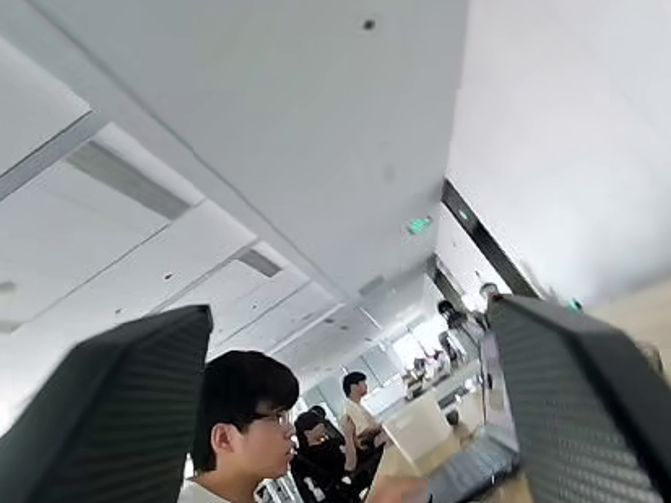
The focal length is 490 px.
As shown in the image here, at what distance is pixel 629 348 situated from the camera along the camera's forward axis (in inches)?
2.69

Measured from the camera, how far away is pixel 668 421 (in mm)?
58

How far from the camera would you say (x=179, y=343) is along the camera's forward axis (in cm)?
8.3

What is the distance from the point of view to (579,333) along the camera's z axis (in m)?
0.070

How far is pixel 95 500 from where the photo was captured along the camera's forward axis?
5.7cm

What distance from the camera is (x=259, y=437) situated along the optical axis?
0.942m

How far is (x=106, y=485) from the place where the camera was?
6.0 centimetres

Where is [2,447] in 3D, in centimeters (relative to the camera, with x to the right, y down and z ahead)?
(-3.9, 2.3, 5.5)

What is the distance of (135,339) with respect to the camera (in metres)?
0.071

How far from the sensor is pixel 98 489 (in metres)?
0.058
